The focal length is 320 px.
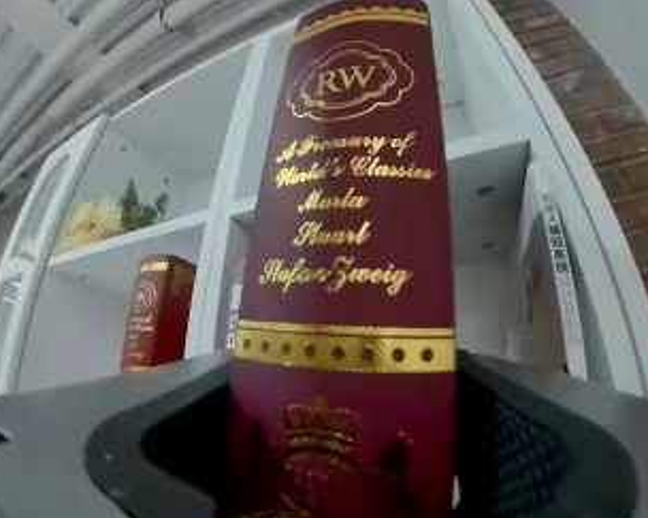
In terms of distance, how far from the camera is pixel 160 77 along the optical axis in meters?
1.184

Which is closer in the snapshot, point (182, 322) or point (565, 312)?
point (565, 312)

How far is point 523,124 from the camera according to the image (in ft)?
0.617

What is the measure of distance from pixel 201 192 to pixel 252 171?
18.16 inches

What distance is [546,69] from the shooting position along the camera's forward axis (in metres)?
0.500

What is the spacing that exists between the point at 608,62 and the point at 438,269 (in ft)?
2.492

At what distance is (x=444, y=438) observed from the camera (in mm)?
71

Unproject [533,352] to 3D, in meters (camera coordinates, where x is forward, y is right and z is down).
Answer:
(0.200, 0.145, 0.071)

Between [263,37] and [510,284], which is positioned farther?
[263,37]

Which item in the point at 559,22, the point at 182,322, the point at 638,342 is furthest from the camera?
the point at 559,22

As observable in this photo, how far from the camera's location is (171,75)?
3.886 ft

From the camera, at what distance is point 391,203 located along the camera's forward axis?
3.15 inches

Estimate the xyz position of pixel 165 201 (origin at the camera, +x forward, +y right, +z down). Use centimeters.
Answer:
(53.9, -28.2, -9.4)

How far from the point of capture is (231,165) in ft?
1.050

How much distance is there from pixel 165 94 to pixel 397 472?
0.652 meters

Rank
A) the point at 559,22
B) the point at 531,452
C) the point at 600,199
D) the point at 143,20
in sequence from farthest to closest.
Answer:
the point at 143,20
the point at 559,22
the point at 600,199
the point at 531,452

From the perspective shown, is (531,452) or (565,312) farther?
(565,312)

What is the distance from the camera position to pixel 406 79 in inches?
3.30

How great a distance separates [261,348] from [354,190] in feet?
0.153

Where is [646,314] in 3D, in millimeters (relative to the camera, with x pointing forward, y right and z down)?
(125, 169, 38)

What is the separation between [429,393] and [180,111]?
655 mm

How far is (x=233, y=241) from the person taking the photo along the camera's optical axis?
0.946 ft

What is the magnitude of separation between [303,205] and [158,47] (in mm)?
1417
